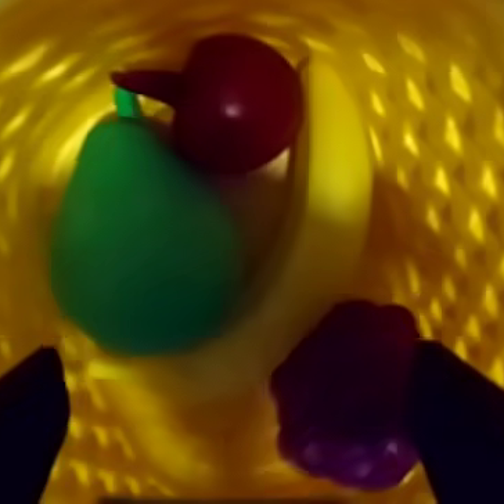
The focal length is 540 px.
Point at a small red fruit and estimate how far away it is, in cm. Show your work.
Pixel: (234, 101)
Edges: (173, 136), (268, 46)
Size in the image = sqrt((268 - 173)**2 + (136 - 46)**2) = 131 px
True size ~ 4.1 cm
Depth = focal length * true size / size in the image = 540 * 4.1 / 131 = 16.9 cm
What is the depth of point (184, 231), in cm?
16.0
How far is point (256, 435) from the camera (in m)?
0.217
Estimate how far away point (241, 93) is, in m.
0.156
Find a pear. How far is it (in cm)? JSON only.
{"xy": [140, 238], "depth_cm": 15.7}
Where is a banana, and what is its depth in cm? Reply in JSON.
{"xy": [331, 219], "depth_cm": 18.2}
